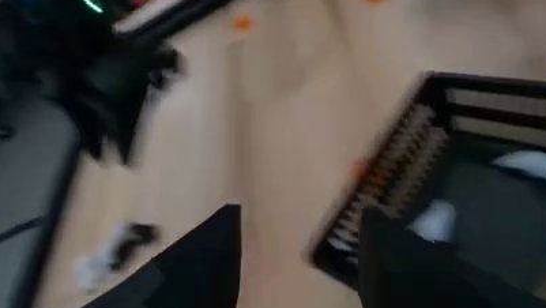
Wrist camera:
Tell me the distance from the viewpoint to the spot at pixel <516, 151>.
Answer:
284mm
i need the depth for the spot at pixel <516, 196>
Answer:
270mm
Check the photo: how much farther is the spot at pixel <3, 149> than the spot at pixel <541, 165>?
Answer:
2985mm
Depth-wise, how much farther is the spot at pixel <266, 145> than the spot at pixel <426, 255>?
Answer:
345mm
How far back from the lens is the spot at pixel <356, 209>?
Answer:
273mm
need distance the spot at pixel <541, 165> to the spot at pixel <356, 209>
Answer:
112mm
